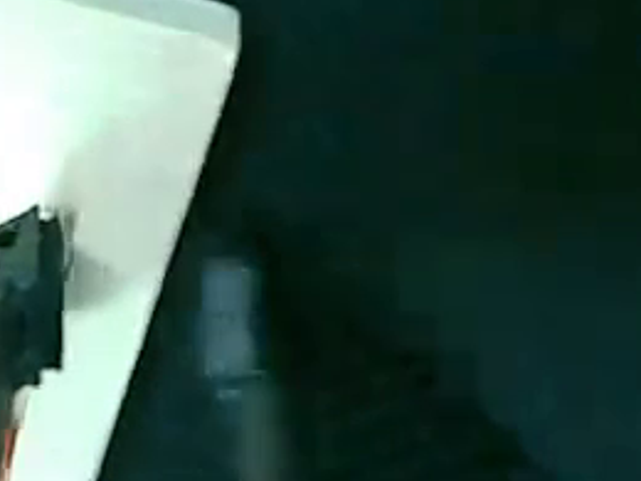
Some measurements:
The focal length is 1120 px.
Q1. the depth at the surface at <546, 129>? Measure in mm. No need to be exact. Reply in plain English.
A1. Roughly 124 mm.

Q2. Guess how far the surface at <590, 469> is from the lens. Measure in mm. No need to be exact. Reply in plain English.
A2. Roughly 157 mm from the viewpoint.

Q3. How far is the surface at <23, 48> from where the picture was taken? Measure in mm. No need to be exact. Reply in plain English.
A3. Roughly 107 mm.

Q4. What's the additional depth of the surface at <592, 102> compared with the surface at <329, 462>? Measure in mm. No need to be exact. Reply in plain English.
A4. 27 mm, approximately.

